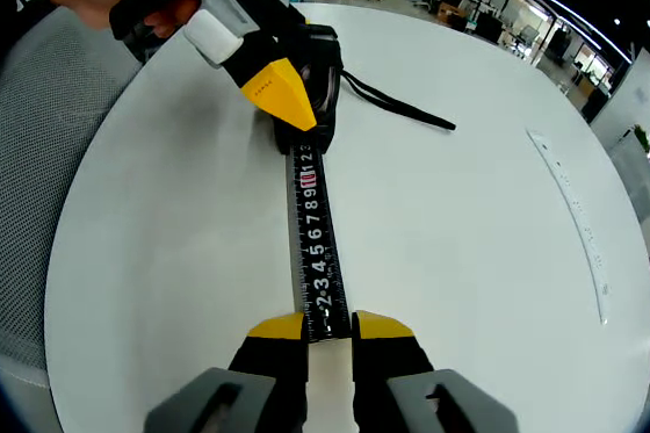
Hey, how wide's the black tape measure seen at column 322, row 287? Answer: 22 mm.
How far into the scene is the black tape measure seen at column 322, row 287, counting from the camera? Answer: 123 mm.
